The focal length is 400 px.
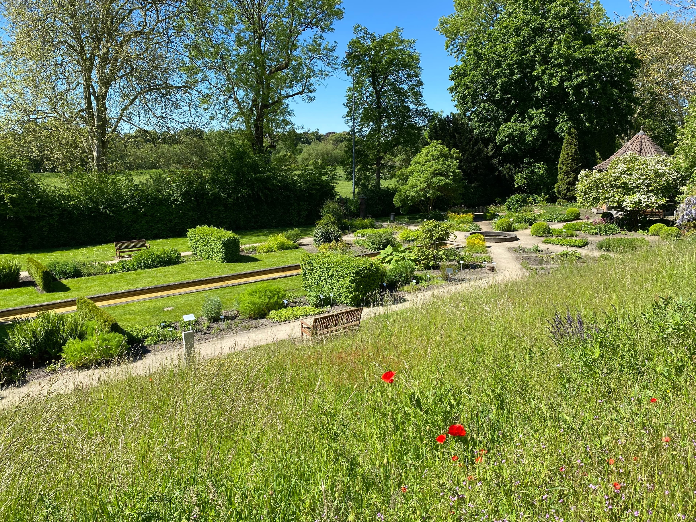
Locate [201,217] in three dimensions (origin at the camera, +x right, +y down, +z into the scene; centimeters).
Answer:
(-868, -260, 2397)

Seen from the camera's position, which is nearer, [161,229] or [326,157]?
[161,229]

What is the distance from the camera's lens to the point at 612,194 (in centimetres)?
2044

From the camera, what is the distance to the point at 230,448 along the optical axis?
8.71 ft

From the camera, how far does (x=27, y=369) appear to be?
24.0 ft

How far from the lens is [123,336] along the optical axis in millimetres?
7829

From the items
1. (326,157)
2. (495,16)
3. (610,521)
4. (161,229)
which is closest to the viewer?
(610,521)

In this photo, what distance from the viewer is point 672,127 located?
36.5 m

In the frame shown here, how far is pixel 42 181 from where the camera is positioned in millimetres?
20242

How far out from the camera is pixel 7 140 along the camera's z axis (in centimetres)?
1985

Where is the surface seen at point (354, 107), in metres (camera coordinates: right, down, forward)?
(0.53, -12.23, 32.23)

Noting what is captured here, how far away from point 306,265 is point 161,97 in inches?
734

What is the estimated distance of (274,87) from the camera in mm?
29423

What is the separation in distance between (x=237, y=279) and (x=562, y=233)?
1592 centimetres

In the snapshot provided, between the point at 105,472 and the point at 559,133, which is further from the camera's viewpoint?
the point at 559,133

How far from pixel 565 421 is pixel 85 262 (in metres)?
17.9

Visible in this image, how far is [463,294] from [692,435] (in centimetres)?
605

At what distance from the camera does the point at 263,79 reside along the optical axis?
92.8ft

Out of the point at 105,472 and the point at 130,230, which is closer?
the point at 105,472

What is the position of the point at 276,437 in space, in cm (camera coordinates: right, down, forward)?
(-46, 114, 261)

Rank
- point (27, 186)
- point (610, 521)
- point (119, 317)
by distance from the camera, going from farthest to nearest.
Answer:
point (27, 186), point (119, 317), point (610, 521)

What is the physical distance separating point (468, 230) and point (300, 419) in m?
22.0

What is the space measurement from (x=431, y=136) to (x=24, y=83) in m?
25.7
